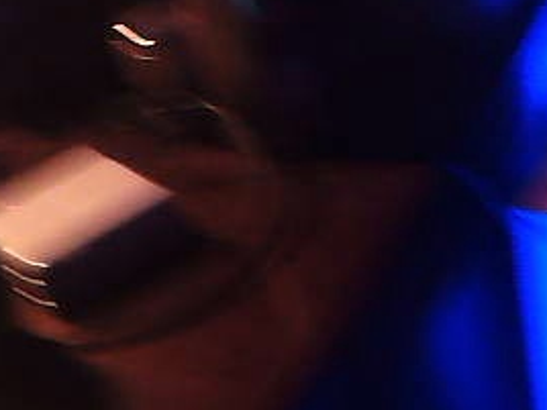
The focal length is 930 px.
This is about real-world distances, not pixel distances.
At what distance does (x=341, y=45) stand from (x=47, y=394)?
25.1 cm

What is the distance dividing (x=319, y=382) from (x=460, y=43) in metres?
0.299

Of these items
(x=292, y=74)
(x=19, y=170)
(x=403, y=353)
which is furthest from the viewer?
(x=19, y=170)

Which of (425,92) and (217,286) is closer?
(217,286)

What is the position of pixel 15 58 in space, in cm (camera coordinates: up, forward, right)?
(11.4, 74.7, -20.2)

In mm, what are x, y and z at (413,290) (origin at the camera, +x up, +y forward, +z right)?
(-38, 410, 62)

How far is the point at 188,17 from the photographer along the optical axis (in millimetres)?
522

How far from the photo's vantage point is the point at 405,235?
42.0cm

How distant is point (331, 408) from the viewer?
34.9cm

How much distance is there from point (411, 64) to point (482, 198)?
12.4 centimetres

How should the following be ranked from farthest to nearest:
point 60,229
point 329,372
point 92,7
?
point 92,7 → point 60,229 → point 329,372

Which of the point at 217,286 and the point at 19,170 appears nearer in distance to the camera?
the point at 217,286

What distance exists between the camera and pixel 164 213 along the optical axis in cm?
45.9

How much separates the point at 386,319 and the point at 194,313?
0.279 feet

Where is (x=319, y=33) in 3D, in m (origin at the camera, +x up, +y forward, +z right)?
(0.092, 0.507, 0.025)

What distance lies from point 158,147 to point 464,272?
0.224 meters

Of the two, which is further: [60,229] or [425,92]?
[425,92]

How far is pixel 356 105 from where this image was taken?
20.96 inches

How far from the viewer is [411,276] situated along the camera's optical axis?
0.411m

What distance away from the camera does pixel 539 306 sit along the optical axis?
0.368 metres

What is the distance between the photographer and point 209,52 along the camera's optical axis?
52.3 cm

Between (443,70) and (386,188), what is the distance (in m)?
0.138

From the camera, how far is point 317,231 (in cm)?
44.1
